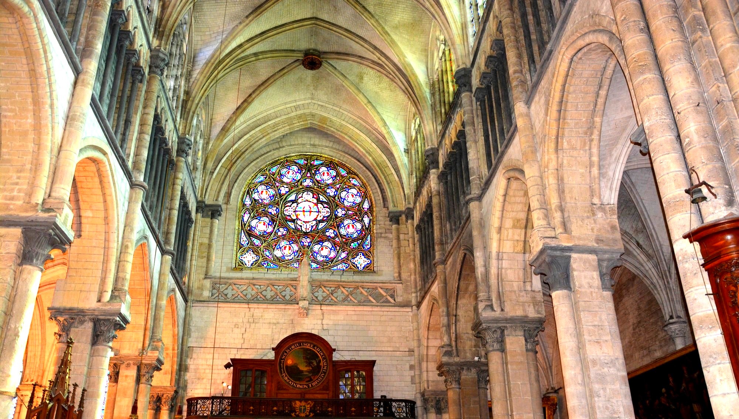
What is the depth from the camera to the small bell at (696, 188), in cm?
569.5
